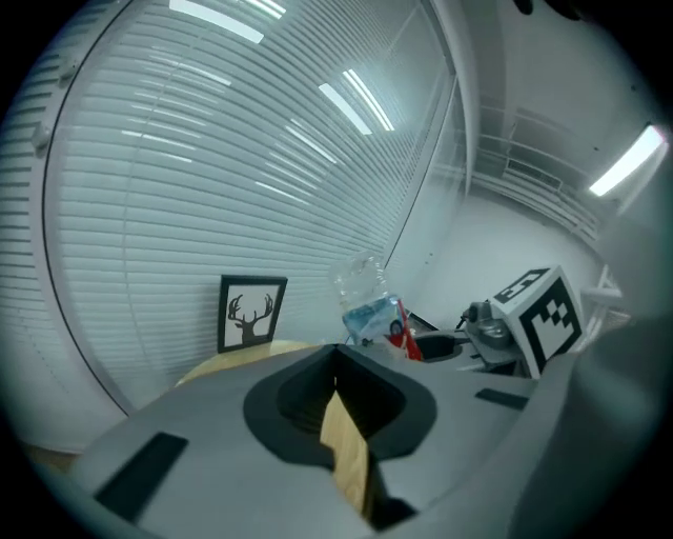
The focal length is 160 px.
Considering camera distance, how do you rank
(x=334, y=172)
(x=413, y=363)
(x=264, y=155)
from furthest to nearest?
(x=334, y=172) > (x=264, y=155) > (x=413, y=363)

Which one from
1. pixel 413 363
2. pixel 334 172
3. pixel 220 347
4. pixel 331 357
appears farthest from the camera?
pixel 334 172

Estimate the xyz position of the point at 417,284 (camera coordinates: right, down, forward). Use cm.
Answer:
(104.3, 20.4, 188.5)

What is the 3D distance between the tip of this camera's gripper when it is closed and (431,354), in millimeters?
117

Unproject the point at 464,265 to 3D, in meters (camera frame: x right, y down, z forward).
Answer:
(2.149, -0.050, 2.240)

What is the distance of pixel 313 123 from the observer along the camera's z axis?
0.264 metres

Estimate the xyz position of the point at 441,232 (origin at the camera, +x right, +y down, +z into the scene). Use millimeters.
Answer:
(1231, -432, 1640)

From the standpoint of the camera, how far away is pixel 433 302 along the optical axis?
2.499m

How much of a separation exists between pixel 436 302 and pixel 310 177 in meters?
2.920

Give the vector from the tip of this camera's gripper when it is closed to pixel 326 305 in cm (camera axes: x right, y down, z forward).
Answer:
(-4.7, 9.6, 51.8)

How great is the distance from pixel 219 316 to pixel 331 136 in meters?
0.465

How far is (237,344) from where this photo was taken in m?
0.325

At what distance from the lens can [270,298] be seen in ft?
1.167

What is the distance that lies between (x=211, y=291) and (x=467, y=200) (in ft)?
11.366

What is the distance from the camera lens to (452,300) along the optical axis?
2.323m

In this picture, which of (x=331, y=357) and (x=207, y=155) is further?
(x=207, y=155)

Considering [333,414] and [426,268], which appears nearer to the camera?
[333,414]

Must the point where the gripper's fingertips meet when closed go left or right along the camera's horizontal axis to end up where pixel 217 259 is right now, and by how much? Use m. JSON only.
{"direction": "left", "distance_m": 0.241}

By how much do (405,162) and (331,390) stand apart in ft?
2.486

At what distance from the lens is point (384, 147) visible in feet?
1.434

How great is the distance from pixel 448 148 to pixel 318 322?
1.390m

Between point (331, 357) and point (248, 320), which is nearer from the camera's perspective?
point (331, 357)

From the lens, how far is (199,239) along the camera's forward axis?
0.749 ft

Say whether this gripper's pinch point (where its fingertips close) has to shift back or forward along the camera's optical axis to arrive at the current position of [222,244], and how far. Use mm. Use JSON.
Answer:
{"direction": "forward", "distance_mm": 154}

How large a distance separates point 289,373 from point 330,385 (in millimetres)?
45

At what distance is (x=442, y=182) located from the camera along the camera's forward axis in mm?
964

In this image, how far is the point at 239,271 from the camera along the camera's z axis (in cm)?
31.2
